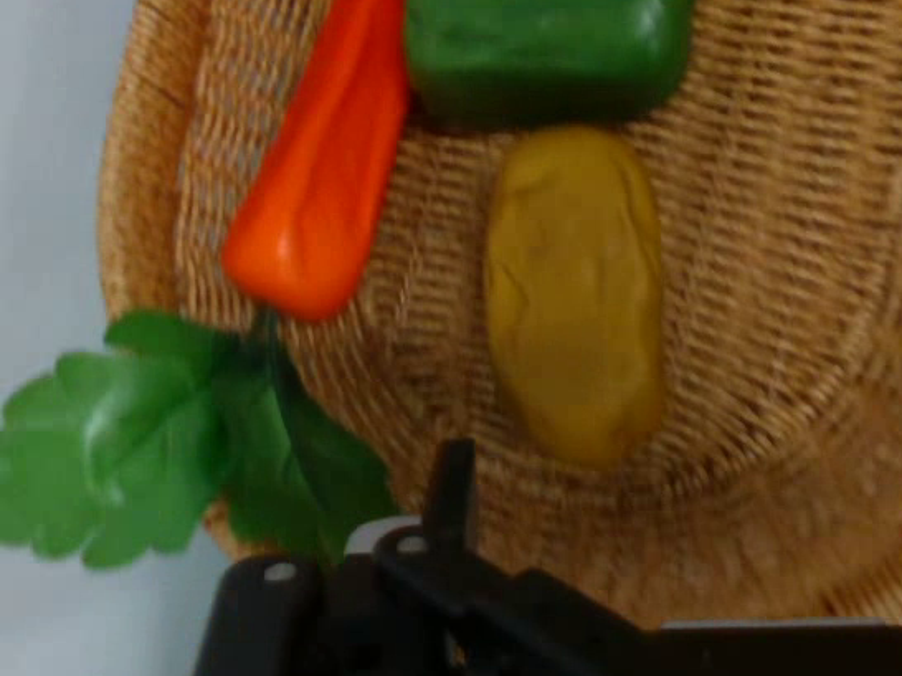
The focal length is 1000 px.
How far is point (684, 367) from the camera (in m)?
0.303
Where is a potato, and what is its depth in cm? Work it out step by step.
Pixel: (577, 295)
Opposite edges: (572, 129), (572, 465)
Span in pixels = 465 − 129 = 336 px
True span ≈ 9.1 cm
Distance = focal length × true span ÷ span in pixels = 1000 × 9.1 ÷ 336 = 27.1 cm
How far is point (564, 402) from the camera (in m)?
0.261
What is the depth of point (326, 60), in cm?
30.5
